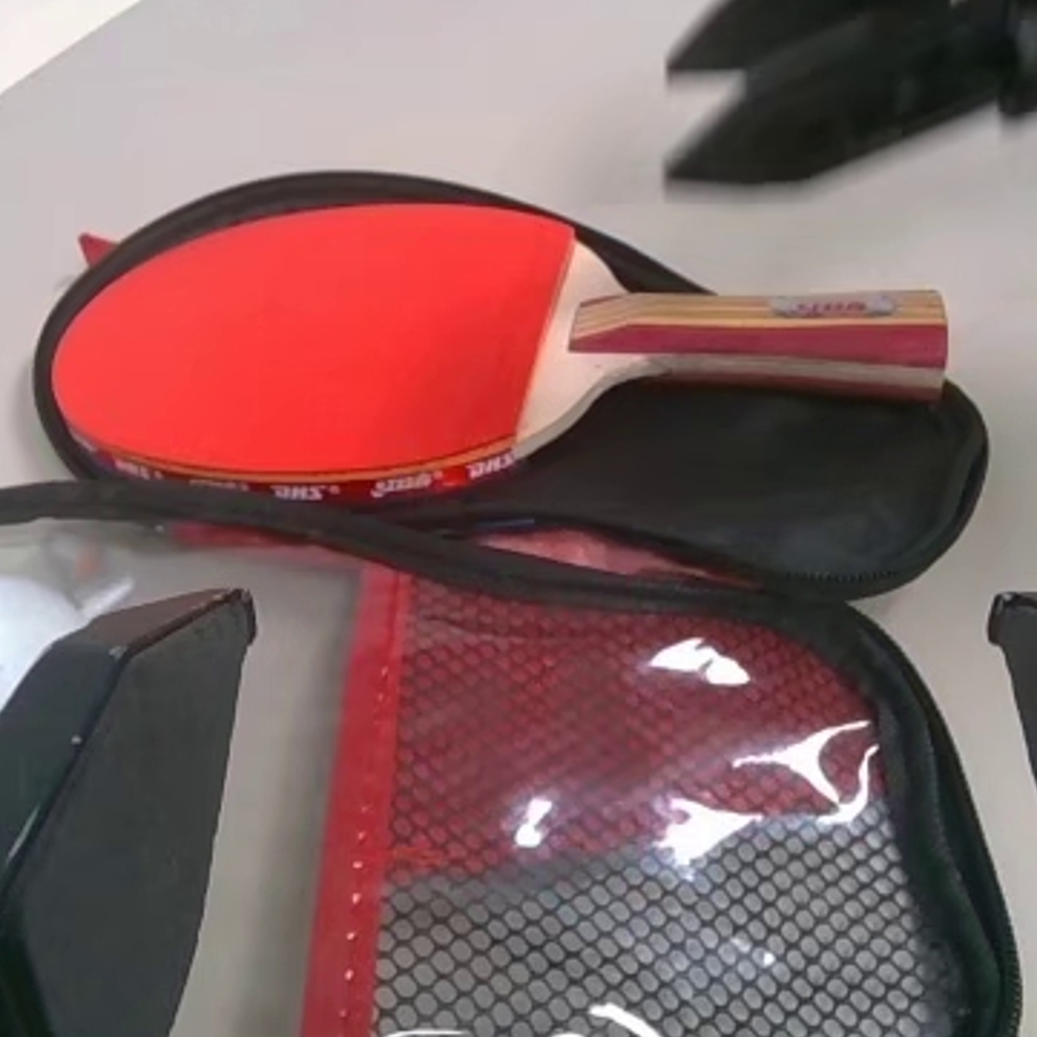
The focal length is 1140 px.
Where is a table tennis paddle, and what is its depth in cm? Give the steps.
Position in the image: (262, 403)
Endpoints: (53, 351), (943, 351)
Span in the image = 943 - 53 = 890 px
Actual span ≈ 25.9 cm
Distance from the camera = focal length * actual span / span in the image = 1140 * 25.9 / 890 = 33.2 cm
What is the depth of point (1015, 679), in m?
0.101
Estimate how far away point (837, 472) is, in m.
0.298
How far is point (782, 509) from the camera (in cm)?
29.0
